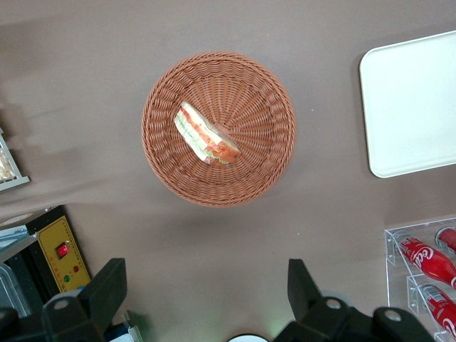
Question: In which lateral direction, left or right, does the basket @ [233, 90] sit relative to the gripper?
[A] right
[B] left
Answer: A

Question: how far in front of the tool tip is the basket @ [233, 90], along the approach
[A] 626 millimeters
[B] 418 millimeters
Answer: B

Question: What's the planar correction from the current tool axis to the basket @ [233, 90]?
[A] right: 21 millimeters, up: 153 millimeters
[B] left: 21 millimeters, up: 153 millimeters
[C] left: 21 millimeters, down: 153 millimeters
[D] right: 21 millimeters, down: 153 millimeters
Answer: A

